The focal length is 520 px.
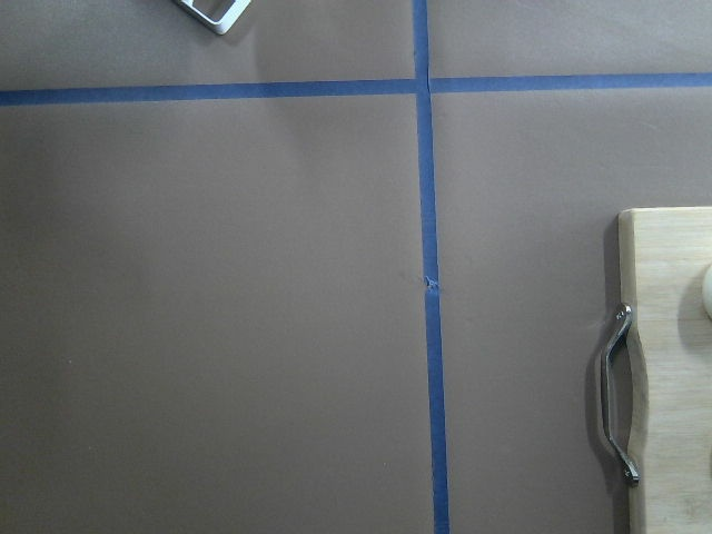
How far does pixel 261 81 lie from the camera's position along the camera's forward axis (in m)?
0.34

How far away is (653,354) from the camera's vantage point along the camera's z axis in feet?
1.08

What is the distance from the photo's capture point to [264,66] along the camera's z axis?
0.34m

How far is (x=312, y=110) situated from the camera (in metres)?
0.34

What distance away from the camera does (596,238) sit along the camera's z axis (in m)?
0.35

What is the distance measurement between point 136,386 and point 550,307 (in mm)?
277

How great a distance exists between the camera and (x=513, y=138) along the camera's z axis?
1.143ft

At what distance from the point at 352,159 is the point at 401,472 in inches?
8.23

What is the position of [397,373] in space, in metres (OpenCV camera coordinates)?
(0.027, 0.068, 0.342)

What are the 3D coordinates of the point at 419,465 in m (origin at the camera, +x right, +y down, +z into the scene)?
(0.042, 0.129, 0.340)

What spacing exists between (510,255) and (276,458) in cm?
20.4

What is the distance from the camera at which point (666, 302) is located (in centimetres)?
33.2

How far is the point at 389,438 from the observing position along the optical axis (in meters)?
0.34

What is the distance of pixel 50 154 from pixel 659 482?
446 millimetres

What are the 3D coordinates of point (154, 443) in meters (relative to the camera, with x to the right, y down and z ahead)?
(-0.131, 0.112, 0.335)

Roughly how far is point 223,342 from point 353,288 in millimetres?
92

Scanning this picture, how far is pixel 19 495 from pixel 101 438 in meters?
0.06

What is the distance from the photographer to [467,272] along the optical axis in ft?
1.13
